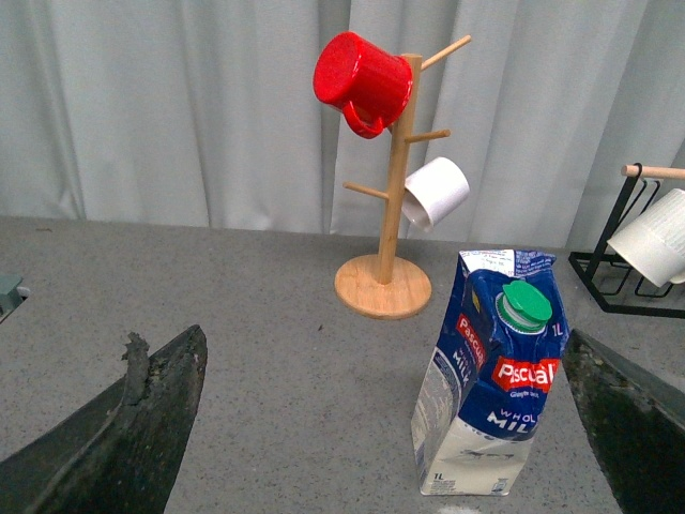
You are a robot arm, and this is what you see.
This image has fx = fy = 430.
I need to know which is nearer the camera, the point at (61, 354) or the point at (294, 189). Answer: the point at (61, 354)
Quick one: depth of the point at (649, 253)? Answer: 51.2 cm
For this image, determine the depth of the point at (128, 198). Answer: 67.6 cm
